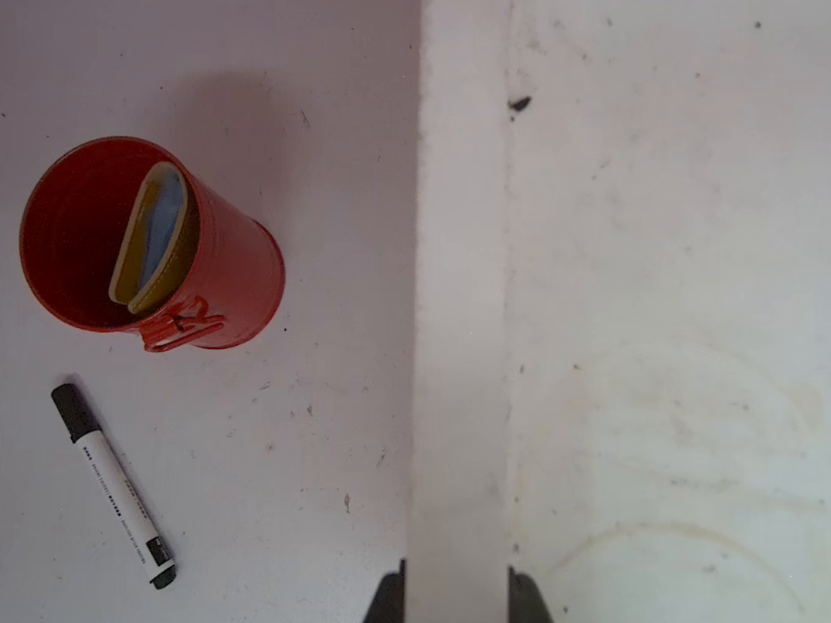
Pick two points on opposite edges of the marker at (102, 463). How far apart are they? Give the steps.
True size ≈ 14.9 cm
Edge pixels: (59, 385), (169, 584)
Size in the image = √((169 − 59)² + (584 − 385)²) = 227 px
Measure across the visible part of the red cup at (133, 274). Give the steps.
True size ≈ 8.8 cm
Edge pixels: (90, 330), (205, 185)
Size in the image = √((205 − 90)² + (330 − 185)²) = 185 px
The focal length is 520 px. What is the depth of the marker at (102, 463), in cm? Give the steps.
Distance from the camera = focal length × true size ÷ size in the image = 520 × 14.9 ÷ 227 = 34.1 cm
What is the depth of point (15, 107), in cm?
39.9
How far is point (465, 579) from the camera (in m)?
0.079
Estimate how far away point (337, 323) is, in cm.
36.0
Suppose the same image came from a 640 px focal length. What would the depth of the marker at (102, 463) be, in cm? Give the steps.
Distance from the camera = focal length × true size ÷ size in the image = 640 × 14.9 ÷ 227 = 42.0 cm
